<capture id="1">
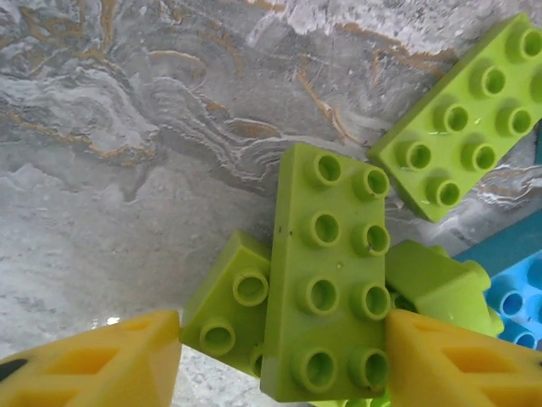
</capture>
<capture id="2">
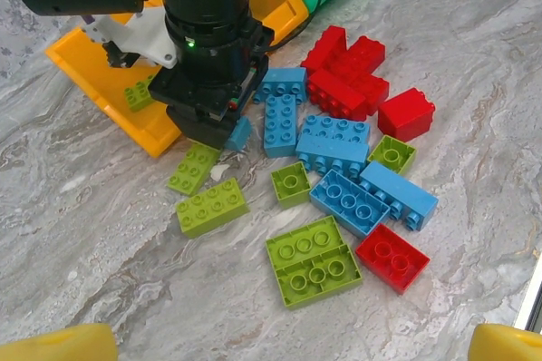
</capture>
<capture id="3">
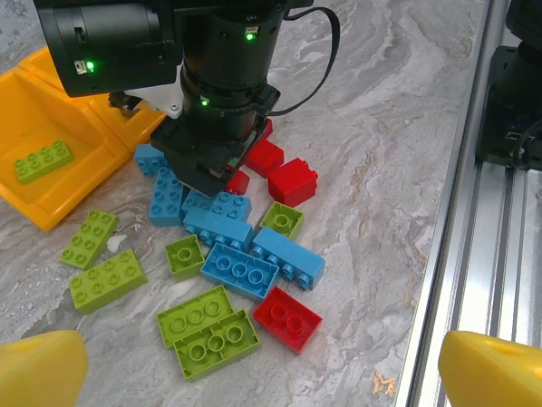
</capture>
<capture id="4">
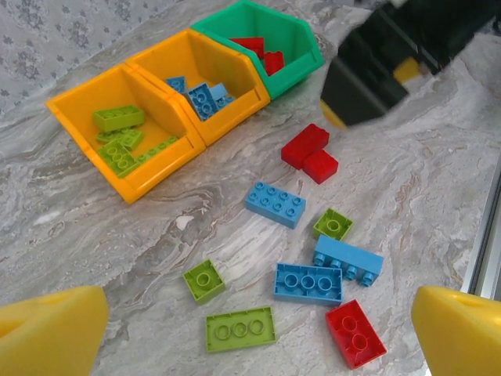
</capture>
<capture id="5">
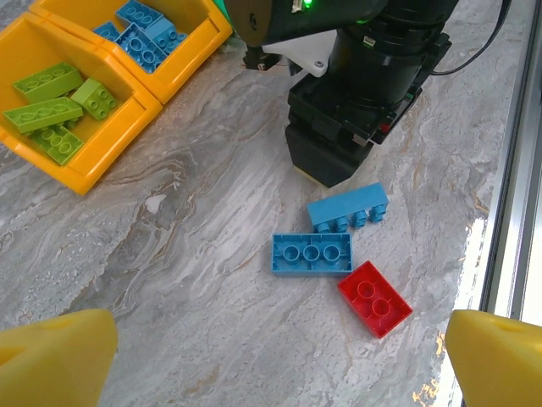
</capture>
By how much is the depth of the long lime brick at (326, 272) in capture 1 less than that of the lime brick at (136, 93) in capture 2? 348mm
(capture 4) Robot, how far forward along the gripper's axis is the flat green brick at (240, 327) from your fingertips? 136mm
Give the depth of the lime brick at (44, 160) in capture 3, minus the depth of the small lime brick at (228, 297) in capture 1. 330mm
